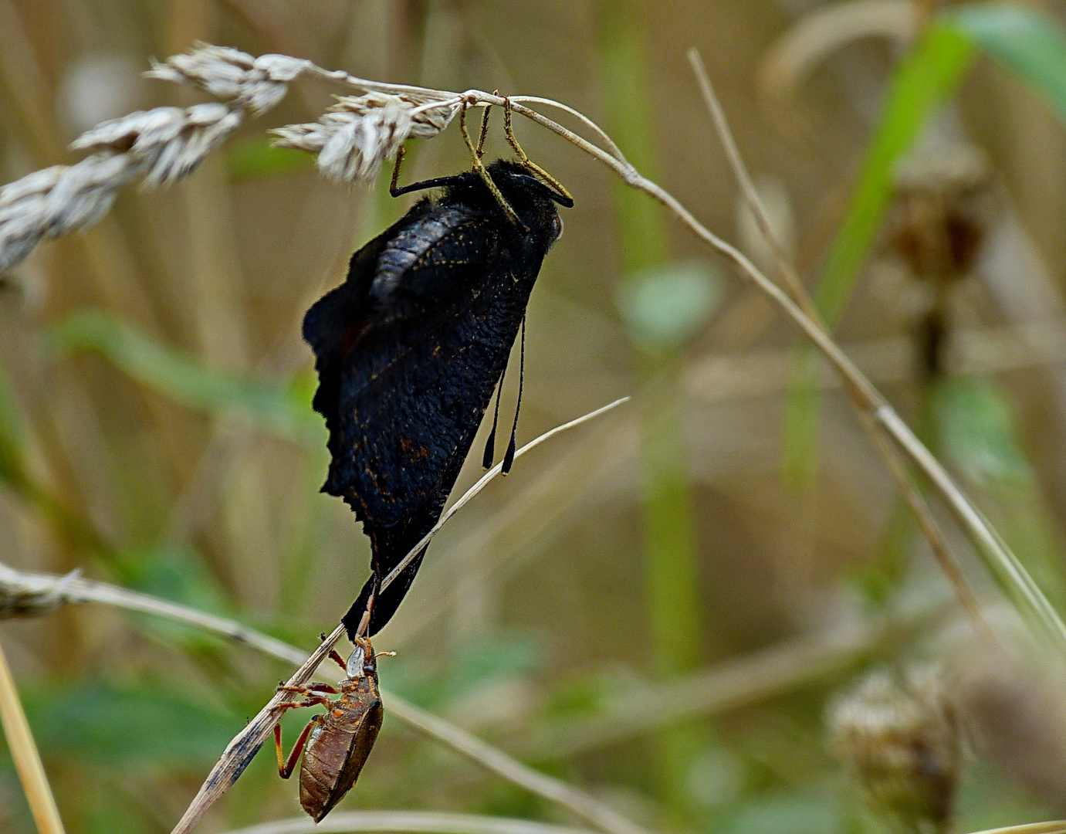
What's the camera depth reading for the fluffy white seed head at 364,132? Round it. Reply in plain English. Answer: 0.08 meters, roughly.
Compare the depth of the insect clinging to stem at 428,349 and the thin dry straw at 813,313. Which is farther? Reply in plain English. Answer: The thin dry straw is more distant.
Of the green grass blade at 868,213 and the brown shield bug at 333,730, which sits deeper in the scene? Reply in plain English. Answer: That's the green grass blade.
Need depth of the surface at 3,461 from the camera. Round it. Reply in plain English. Answer: 0.14 meters.
How far does the camera sit from the surface at 458,196? Round it. Reply in plain English. Answer: Somewhere near 0.09 meters.
Compute the depth of the surface at 661,409 in camera coordinates. Round it. Reply in plain English. Answer: Around 0.18 meters.
Can you estimate how far the thin dry straw at 813,313 is from the insect clinging to stem at 428,349? Round it. Reply in plain English. Answer: It comes to 0.04 meters.
